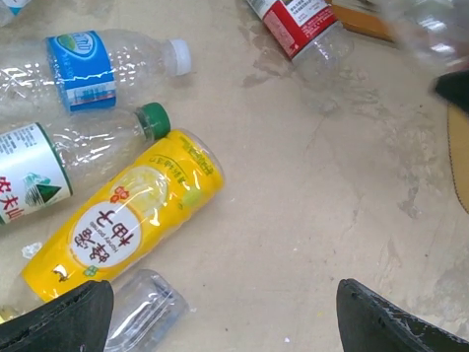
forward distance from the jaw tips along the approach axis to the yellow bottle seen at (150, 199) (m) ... 0.151
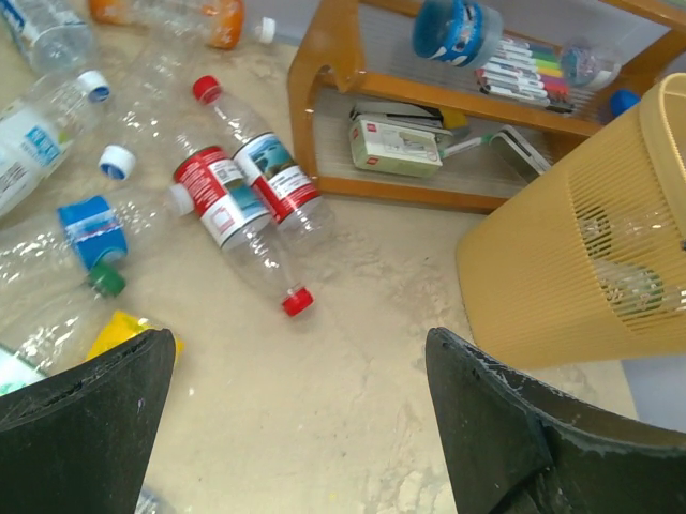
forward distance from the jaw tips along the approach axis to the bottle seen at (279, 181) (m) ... 0.311
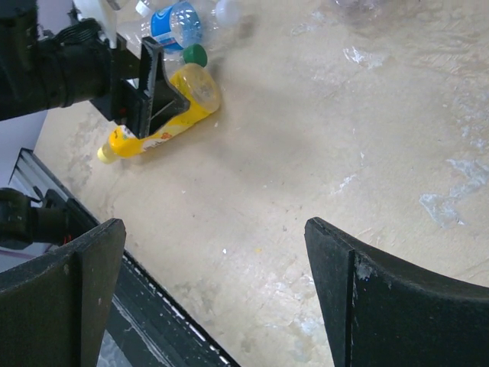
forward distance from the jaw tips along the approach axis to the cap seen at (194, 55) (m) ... 0.318
